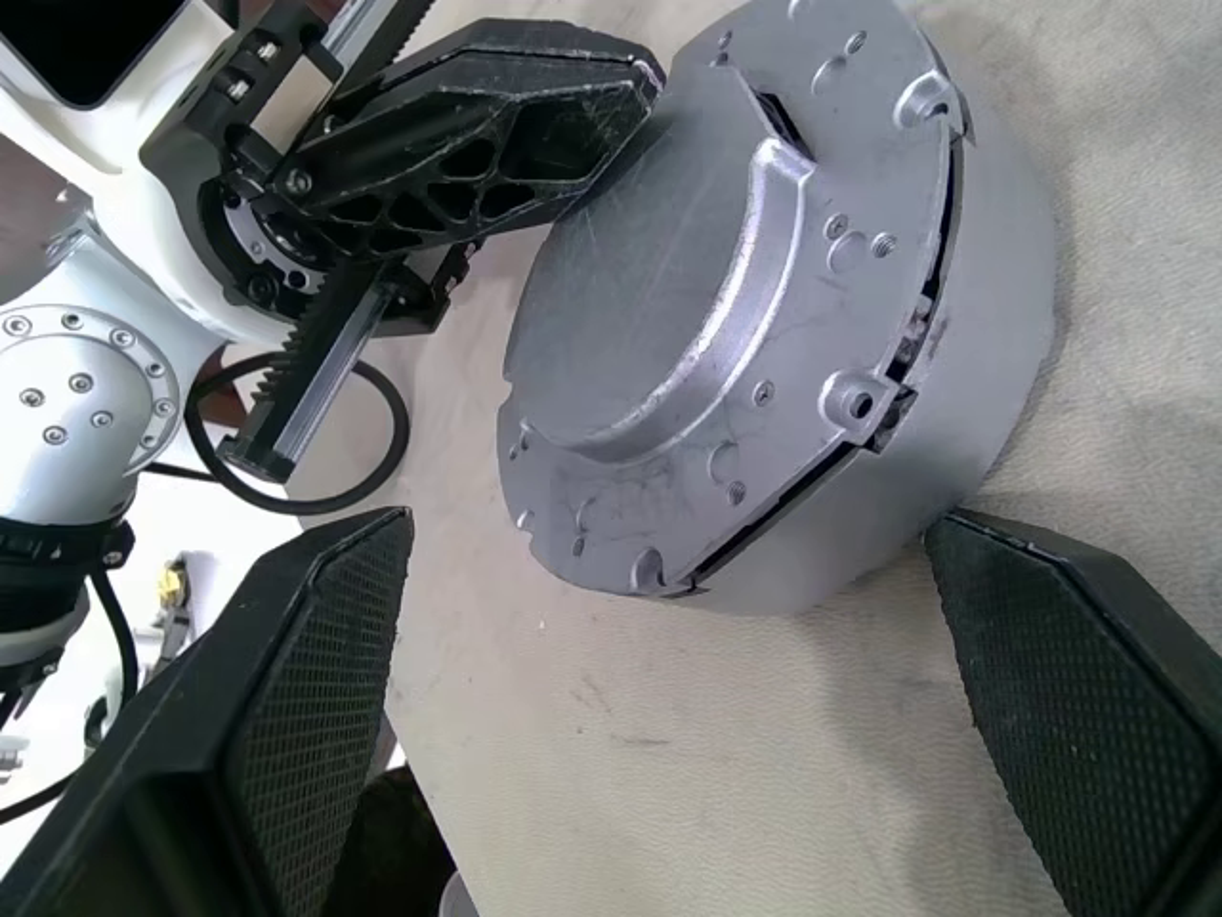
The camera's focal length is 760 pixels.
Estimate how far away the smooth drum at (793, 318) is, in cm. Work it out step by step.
True size ≈ 7.7 cm
Endpoints: (600, 589), (961, 84)
Size in pixels = √((961 − 600)² + (589 − 84)²) = 621 px
Depth = focal length × true size ÷ size in pixels = 760 × 7.7 ÷ 621 = 9.4 cm
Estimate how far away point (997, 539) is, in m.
0.080
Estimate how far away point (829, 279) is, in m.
0.086
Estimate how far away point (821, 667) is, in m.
0.115
